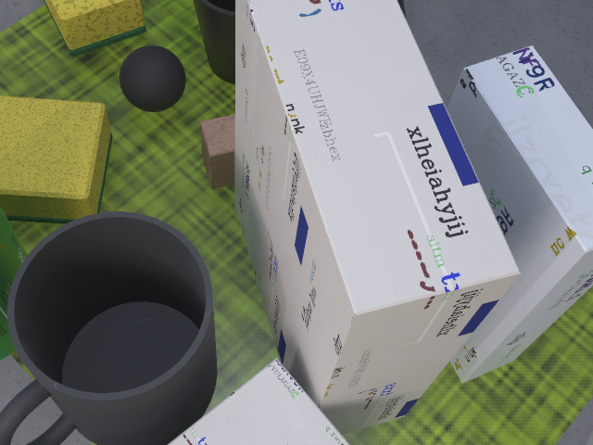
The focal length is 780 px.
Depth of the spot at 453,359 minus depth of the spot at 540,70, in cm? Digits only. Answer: 11.9
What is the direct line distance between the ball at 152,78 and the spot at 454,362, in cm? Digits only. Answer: 25.2
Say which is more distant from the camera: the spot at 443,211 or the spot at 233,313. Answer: spot at 233,313
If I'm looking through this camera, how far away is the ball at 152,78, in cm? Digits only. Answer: 48.6
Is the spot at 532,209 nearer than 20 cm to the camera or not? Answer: No.
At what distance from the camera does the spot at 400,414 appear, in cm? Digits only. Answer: 42.8
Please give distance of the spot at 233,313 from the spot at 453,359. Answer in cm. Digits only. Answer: 13.0
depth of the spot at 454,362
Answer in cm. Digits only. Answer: 44.8
